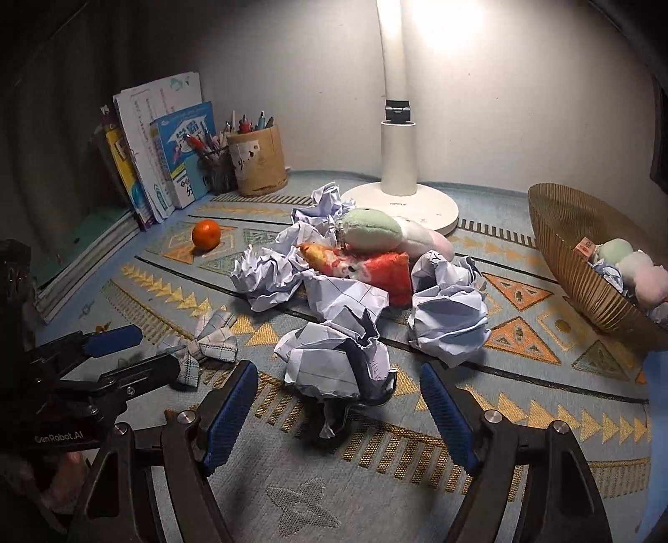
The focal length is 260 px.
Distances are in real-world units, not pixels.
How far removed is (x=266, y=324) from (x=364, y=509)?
15.7 centimetres

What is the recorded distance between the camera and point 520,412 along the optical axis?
126 millimetres

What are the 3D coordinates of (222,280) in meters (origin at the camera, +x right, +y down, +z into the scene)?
(-0.123, -0.017, 0.257)

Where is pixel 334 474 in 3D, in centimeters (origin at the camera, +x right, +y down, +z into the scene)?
(-0.1, 10.1, 12.0)

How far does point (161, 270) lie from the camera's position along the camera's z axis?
0.953 feet

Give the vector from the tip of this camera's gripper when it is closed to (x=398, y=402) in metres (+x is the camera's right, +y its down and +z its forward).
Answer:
(0.037, 0.030, 0.020)

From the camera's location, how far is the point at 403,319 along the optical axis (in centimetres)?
19.7

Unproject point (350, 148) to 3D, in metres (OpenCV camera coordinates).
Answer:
(0.023, -0.250, 0.383)

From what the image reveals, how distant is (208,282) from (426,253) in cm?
22.1

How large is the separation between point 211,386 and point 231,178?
0.447m

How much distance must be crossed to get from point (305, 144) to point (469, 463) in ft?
1.609

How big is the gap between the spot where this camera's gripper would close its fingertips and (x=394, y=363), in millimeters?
57

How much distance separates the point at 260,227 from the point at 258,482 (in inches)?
11.89

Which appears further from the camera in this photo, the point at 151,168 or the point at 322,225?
the point at 151,168

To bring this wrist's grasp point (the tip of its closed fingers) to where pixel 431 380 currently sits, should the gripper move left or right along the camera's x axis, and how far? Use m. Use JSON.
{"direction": "right", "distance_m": 0.039}

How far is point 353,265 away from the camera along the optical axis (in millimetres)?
182

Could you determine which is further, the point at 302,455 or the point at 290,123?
the point at 290,123

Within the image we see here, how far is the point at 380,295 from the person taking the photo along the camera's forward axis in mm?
171

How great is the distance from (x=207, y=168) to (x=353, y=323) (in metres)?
0.523

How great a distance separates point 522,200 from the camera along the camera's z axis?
300 millimetres

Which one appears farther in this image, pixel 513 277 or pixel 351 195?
pixel 351 195

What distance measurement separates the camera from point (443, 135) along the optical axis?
302mm

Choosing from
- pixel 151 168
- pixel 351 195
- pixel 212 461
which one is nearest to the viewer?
pixel 212 461

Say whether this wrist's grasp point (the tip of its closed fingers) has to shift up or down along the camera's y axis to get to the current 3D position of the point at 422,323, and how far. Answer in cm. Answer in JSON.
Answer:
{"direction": "up", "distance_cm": 2.0}

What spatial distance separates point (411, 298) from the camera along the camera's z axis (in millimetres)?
198

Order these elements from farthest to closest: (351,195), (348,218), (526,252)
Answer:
(351,195), (526,252), (348,218)

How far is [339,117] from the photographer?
35.1 cm
